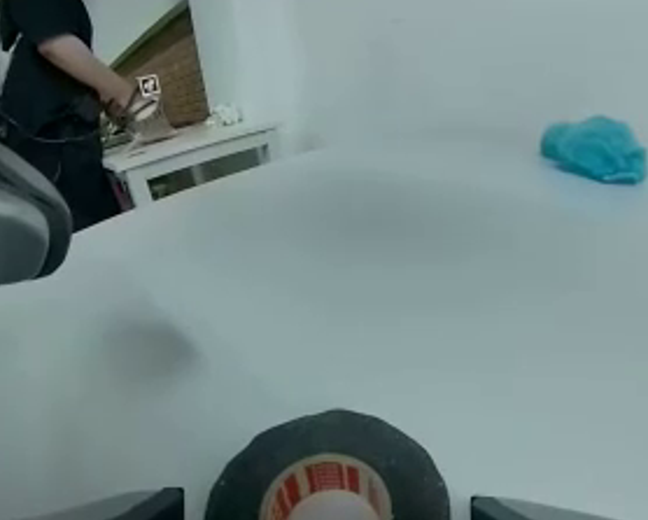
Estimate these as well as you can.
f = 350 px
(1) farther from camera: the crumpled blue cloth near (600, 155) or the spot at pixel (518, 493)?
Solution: The crumpled blue cloth near (600, 155)
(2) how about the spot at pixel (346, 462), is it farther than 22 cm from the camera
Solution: No
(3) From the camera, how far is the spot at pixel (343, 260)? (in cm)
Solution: 26.8 cm
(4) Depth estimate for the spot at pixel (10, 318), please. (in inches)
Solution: 10.2 in
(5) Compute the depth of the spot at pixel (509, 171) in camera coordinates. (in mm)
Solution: 455 mm
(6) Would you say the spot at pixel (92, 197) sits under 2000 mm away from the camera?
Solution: Yes
